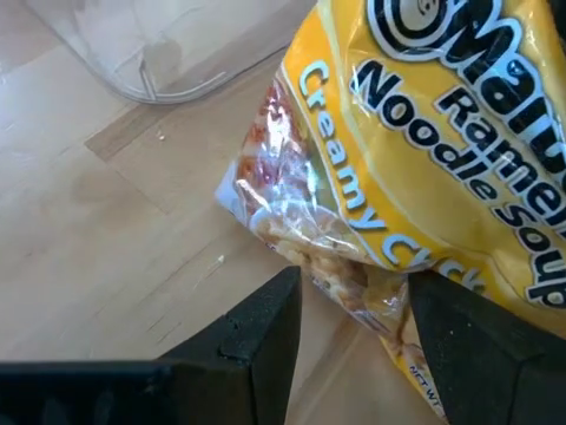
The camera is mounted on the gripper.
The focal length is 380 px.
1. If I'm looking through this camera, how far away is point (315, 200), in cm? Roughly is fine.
10cm
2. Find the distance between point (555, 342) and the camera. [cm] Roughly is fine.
6cm
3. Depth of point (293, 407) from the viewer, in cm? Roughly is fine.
12cm
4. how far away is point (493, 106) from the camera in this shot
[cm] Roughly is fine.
7cm
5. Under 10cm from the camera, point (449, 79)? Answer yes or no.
yes
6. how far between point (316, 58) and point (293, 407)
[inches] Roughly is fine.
4in
